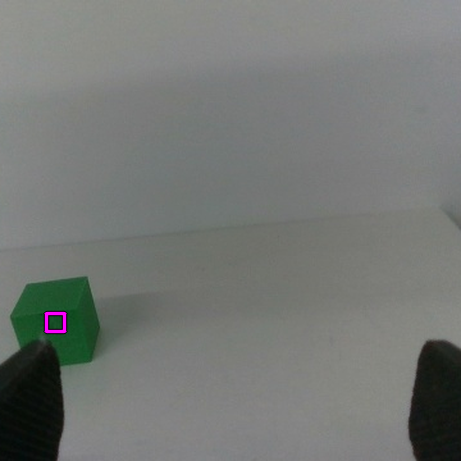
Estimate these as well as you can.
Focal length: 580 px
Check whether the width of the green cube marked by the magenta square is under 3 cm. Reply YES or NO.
NO
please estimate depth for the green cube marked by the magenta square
approximately 43.6 cm
